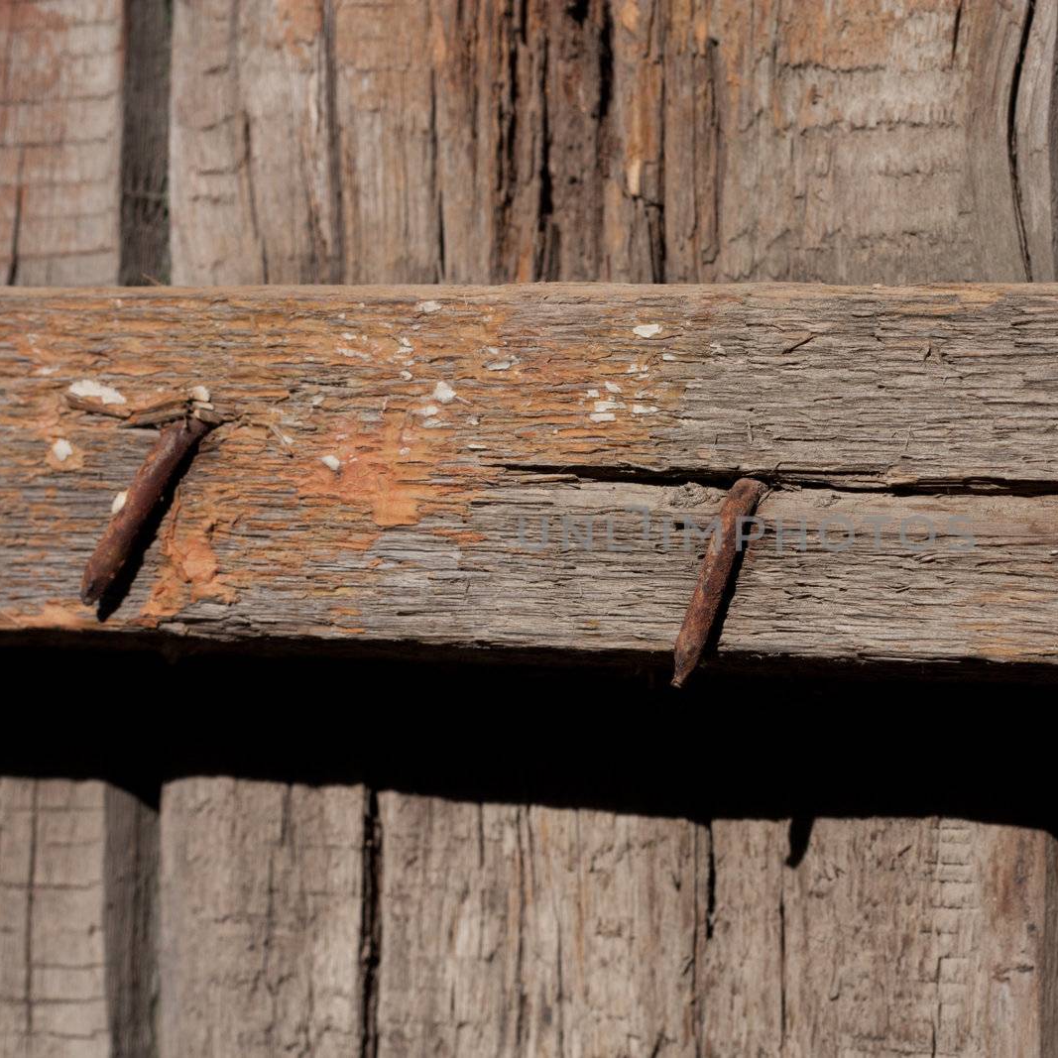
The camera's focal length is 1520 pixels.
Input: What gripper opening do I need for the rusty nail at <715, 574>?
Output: 0.5 centimeters
